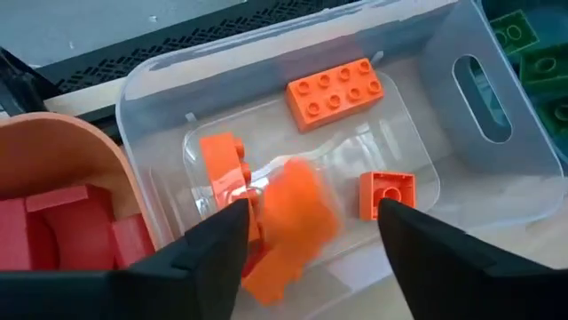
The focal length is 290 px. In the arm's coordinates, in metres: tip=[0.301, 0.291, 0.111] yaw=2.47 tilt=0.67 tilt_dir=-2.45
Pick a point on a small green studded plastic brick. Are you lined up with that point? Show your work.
Small green studded plastic brick: at (543, 61)
Where the gripper would land if it went straight down: (288, 226)
Offset right in the image ≈ 0.213 m
Offset up in the image ≈ 0.134 m
Image right, in the arm's axes = (cos(yaw), sin(yaw)) = (cos(2.47), sin(2.47)) = (-0.783, 0.622)
Image up, in the arm's axes = (-sin(yaw), cos(yaw)) = (-0.622, -0.783)
Move = offset right · image right + offset up · image up = 0.213 · (-0.783, 0.622) + 0.134 · (-0.622, -0.783) = (-0.250, 0.028) m
New position = tip + move = (0.301, 0.291) + (-0.250, 0.028) = (0.051, 0.319) m
Distance to move = √((-0.250)² + 0.028²) = 0.252 m
Lined up (within 0.02 m)? 0.252 ≥ 0.02, so no
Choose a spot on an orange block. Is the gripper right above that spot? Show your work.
Orange block: at (334, 93)
Where the gripper would land if it went straight down: (288, 226)
Offset right in the image ≈ 0.033 m
Offset up in the image ≈ 0.092 m
Image right, in the arm's axes = (cos(yaw), sin(yaw)) = (cos(2.47), sin(2.47)) = (-0.783, 0.622)
Image up, in the arm's axes = (-sin(yaw), cos(yaw)) = (-0.622, -0.783)
Move = offset right · image right + offset up · image up = 0.033 · (-0.783, 0.622) + 0.092 · (-0.622, -0.783) = (-0.083, -0.052) m
New position = tip + move = (0.301, 0.291) + (-0.083, -0.052) = (0.218, 0.239) m
Distance to move = √((-0.083)² + (-0.052)²) = 0.098 m
Lined up (within 0.02 m)? 0.098 ≥ 0.02, so no
